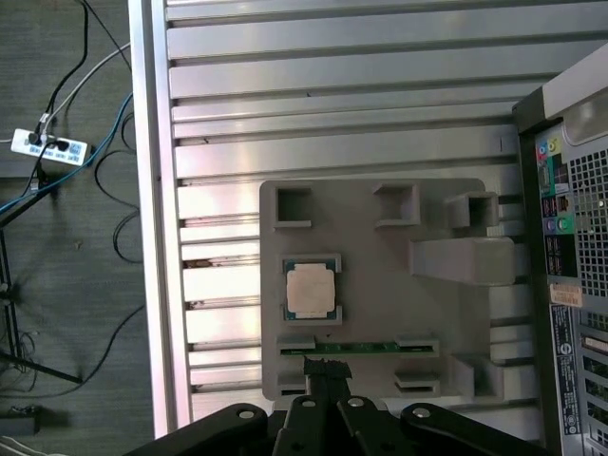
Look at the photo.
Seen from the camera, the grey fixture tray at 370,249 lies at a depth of 357 mm.
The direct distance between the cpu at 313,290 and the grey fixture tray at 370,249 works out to 68 mm.
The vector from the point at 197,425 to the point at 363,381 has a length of 283 mm.
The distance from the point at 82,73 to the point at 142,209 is 1121 mm.
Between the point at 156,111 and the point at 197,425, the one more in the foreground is the point at 197,425.
